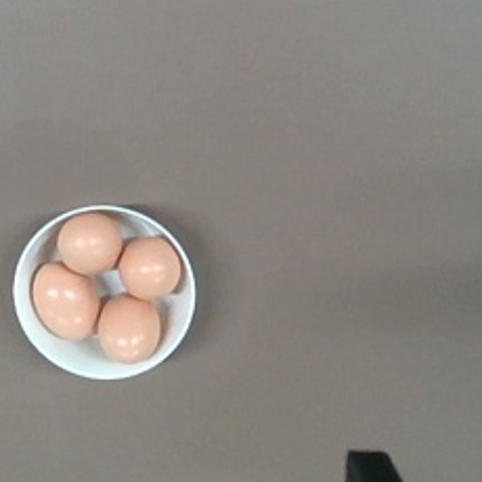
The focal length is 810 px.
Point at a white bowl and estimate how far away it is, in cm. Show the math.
Pixel: (76, 357)
Edge pixels: (13, 292), (195, 292)
Span in the image = 195 − 13 = 182 px
Actual span ≈ 12.1 cm
Distance from the camera = focal length × actual span / span in the image = 810 × 12.1 / 182 = 53.9 cm
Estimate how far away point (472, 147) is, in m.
0.557
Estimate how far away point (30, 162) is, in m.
0.561
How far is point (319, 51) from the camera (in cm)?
54.6
